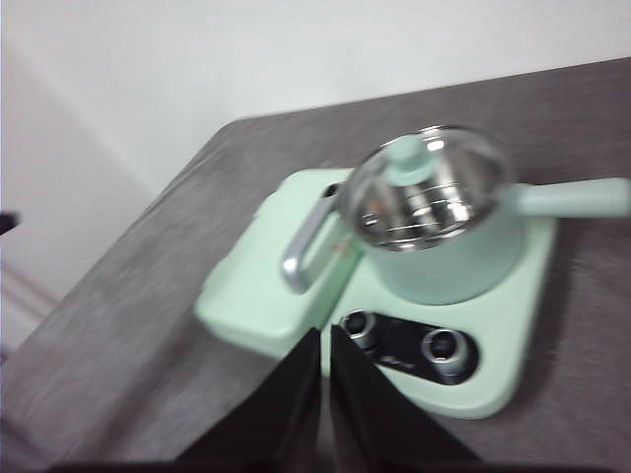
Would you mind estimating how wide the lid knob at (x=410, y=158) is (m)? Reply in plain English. About 0.04 metres across.
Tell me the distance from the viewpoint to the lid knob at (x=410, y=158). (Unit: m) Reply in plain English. 0.38 metres, roughly.
